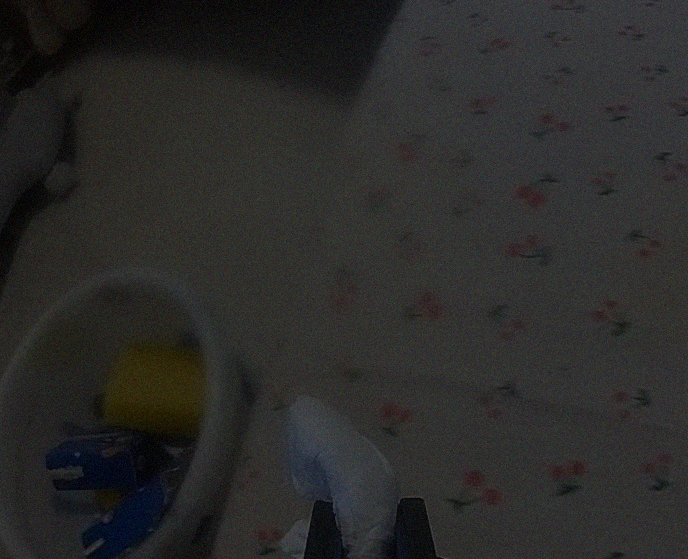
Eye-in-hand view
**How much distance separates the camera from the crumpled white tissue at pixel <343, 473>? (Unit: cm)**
That's 11.7 centimeters.

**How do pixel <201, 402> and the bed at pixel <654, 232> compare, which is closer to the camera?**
Looks like the bed at pixel <654, 232>.

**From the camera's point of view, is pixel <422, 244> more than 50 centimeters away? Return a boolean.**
False

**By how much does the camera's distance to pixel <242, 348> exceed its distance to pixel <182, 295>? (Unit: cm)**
36.2 centimeters behind.

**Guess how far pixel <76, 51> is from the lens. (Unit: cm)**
Estimated at 138.4 centimeters.

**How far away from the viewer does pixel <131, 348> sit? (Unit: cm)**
It's about 36.9 centimeters away.

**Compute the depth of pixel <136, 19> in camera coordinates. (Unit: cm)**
I'd estimate 130.8 centimeters.

